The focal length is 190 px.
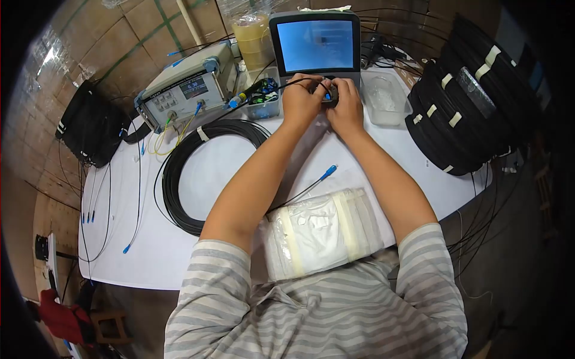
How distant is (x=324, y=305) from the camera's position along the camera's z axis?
10.92 inches

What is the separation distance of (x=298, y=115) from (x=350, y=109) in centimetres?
11.4

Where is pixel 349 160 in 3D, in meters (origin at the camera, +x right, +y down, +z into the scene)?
(0.157, -0.051, 0.407)

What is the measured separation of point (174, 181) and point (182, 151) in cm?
8.6

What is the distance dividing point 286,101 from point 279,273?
0.341 metres

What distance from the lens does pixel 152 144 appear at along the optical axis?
0.537 meters

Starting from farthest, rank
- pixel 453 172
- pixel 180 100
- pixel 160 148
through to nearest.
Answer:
pixel 160 148, pixel 180 100, pixel 453 172

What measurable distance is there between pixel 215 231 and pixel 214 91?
0.369 meters

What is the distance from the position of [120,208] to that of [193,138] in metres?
0.402

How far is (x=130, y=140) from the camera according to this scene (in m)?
0.559

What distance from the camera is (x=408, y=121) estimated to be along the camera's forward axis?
1.284ft

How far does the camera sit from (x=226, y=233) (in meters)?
0.259

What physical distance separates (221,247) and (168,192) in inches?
10.36

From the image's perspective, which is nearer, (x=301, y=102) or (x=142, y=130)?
(x=301, y=102)

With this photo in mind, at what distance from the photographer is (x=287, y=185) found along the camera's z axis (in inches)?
15.99

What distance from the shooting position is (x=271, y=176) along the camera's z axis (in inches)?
12.35

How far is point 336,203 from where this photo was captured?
0.338 metres

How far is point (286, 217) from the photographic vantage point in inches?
13.61

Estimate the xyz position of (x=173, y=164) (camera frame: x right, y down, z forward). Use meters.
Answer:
(-0.287, -0.049, 0.428)

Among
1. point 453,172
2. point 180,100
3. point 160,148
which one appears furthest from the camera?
point 160,148

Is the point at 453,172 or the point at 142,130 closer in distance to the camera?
the point at 453,172

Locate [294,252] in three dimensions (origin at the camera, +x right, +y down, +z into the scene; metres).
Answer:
(0.024, 0.126, 0.317)

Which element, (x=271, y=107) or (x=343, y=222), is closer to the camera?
(x=343, y=222)
